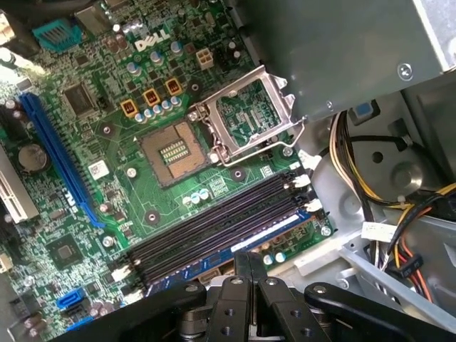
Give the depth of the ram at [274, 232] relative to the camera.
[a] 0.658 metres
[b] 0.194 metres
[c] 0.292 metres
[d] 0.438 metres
b
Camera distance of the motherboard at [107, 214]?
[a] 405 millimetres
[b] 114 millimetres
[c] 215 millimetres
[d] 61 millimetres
c
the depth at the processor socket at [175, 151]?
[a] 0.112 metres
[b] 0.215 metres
b
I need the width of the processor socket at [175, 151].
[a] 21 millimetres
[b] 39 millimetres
b
